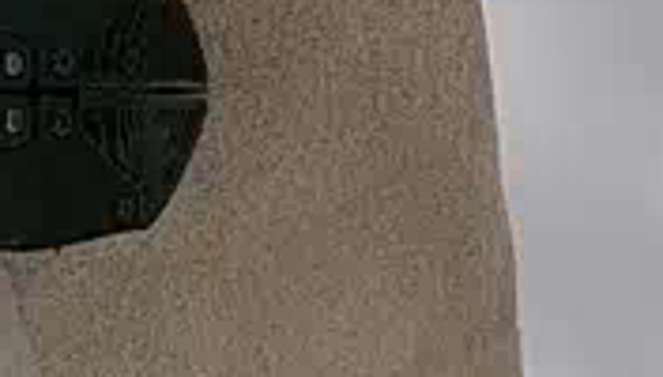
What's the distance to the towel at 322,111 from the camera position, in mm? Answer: 233 mm
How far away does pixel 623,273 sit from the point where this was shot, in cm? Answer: 44.9 cm
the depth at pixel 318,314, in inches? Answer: 10.1 in
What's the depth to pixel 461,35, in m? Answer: 0.254 m
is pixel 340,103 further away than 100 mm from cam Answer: Yes
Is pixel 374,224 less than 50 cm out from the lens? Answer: Yes
